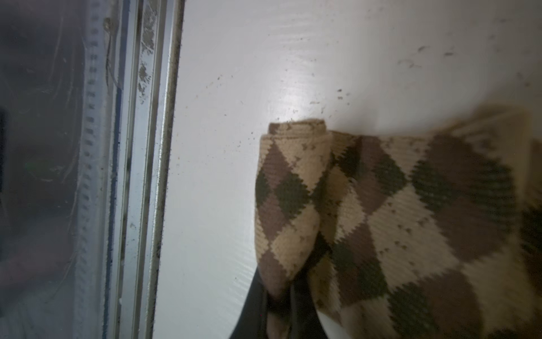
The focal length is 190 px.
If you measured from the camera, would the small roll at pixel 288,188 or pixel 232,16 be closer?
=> Closer: the small roll at pixel 288,188
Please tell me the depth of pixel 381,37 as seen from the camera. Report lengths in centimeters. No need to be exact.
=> The camera is 9 centimeters from pixel 381,37.
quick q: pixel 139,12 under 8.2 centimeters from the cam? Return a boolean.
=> False
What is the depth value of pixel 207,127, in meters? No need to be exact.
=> Pixel 207,127 sits about 0.13 meters away.
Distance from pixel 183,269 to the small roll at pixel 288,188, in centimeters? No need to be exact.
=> Close to 13 centimeters.
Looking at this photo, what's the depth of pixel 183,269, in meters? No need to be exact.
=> 0.15 meters.
